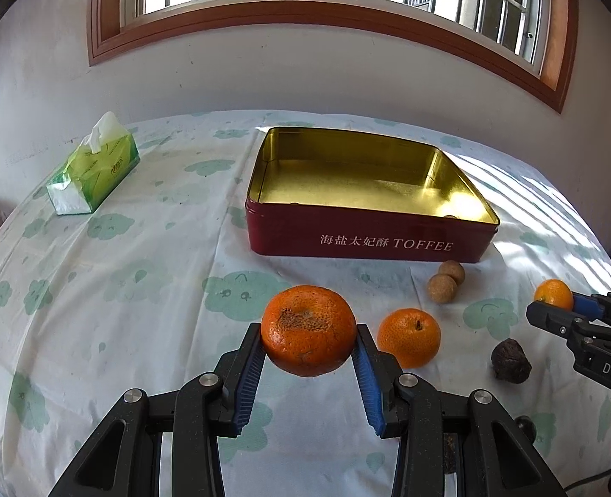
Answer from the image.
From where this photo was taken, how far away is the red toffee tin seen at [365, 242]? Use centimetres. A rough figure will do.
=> 21
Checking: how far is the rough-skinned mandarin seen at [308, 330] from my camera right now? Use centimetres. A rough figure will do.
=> 10
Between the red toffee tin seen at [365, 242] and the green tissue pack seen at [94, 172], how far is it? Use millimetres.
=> 335
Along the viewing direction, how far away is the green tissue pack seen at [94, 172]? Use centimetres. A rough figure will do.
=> 24
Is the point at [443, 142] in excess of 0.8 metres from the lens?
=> No.
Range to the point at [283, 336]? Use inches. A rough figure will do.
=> 4
